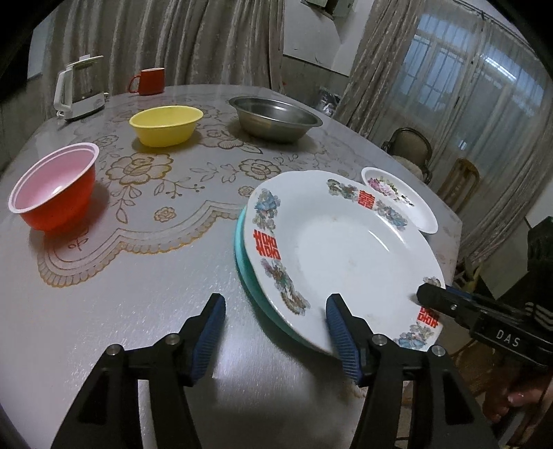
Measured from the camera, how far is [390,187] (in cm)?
32.4

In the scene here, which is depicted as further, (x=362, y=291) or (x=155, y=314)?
(x=362, y=291)

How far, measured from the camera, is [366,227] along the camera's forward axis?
7.96 inches

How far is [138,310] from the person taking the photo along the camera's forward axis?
114 mm

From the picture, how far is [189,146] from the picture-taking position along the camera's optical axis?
0.266m

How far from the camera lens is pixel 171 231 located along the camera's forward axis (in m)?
0.165

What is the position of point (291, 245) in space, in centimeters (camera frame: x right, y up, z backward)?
(1.3, -0.3, -15.5)

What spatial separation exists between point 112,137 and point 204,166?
8.29 inches

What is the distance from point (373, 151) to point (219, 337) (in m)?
0.551

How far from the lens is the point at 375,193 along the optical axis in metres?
0.216

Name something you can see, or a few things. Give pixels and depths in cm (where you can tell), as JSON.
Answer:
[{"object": "yellow plastic bowl", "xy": [166, 125]}, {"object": "teal plate", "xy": [238, 242]}, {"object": "shallow steel bowl", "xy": [276, 119]}, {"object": "grey patterned cloth", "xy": [138, 311], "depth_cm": 11.4}]

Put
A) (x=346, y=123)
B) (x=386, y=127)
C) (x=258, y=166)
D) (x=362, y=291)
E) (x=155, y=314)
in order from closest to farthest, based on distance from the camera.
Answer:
(x=155, y=314) → (x=362, y=291) → (x=258, y=166) → (x=386, y=127) → (x=346, y=123)

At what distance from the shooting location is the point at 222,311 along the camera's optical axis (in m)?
0.114

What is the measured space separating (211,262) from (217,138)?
0.234 m

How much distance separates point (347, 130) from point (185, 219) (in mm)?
575

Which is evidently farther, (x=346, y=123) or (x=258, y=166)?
(x=346, y=123)

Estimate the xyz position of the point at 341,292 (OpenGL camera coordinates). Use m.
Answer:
(0.048, -0.037, -0.144)

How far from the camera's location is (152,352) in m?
0.067
